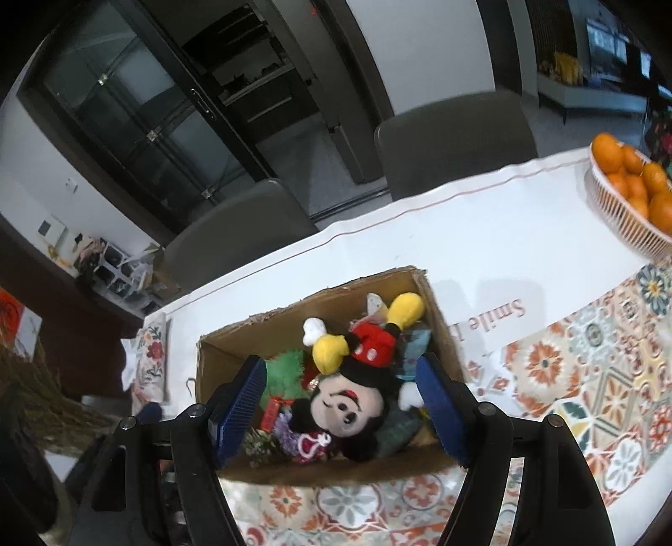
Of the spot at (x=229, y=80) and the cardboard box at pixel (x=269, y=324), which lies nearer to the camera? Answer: cardboard box at pixel (x=269, y=324)
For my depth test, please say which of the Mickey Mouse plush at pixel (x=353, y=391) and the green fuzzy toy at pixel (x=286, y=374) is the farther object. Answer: green fuzzy toy
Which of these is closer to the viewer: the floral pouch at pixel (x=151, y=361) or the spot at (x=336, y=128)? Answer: floral pouch at pixel (x=151, y=361)
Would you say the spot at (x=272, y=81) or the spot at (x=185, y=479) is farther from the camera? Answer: spot at (x=272, y=81)
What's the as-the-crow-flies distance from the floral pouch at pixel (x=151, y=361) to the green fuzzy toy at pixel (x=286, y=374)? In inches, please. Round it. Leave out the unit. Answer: 16
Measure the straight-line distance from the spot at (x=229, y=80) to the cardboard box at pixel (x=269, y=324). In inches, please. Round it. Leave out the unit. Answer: 135
